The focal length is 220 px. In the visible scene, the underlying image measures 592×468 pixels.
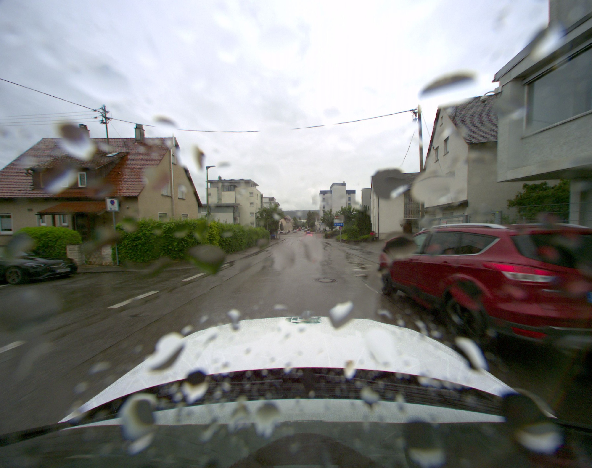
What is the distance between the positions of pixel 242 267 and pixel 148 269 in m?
4.91

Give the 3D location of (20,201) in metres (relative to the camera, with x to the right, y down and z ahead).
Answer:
(-17.73, -1.95, 14.04)

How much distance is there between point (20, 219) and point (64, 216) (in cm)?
257

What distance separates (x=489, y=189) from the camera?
13.5m

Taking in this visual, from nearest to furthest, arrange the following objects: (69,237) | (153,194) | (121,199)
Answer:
(69,237), (121,199), (153,194)

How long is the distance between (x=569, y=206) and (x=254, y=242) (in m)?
25.0

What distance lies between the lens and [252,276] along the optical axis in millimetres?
8425

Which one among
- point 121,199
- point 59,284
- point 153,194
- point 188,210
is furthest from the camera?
point 188,210

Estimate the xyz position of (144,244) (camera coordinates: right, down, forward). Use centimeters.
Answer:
(-810, 60, 1154)

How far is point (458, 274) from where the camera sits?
3.07m

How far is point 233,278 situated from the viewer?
828 cm

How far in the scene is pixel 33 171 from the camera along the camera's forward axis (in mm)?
14133

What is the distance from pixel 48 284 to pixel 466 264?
12.5 metres

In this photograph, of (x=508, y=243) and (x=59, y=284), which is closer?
(x=508, y=243)

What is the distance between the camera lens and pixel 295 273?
8.93 meters

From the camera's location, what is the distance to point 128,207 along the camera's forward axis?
14.2m

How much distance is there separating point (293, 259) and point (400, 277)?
940cm

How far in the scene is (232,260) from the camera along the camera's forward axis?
13538 millimetres

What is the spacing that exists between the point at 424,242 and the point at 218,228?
49.2 feet

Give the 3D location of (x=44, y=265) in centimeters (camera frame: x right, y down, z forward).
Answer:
(-973, 122, 842)

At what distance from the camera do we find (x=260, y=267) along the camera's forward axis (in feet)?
34.8

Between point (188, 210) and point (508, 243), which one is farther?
point (188, 210)

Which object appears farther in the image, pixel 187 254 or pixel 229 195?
pixel 229 195
